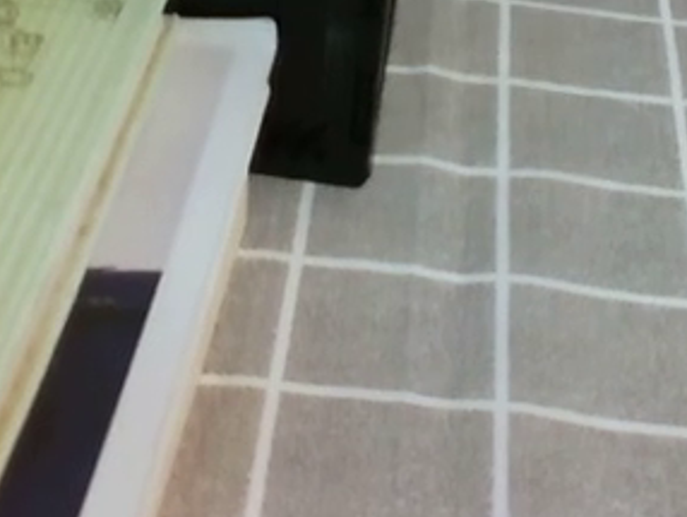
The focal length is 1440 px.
The spot at pixel column 198, row 345 and the spot at pixel column 289, row 275: which is further from the camera?
Answer:
The spot at pixel column 289, row 275
The spot at pixel column 99, row 474 and the spot at pixel column 212, row 501: which is further from the camera?
Answer:
The spot at pixel column 212, row 501
The spot at pixel column 219, row 357 and the spot at pixel column 18, row 510: which is further from the camera?
Answer:
The spot at pixel column 219, row 357
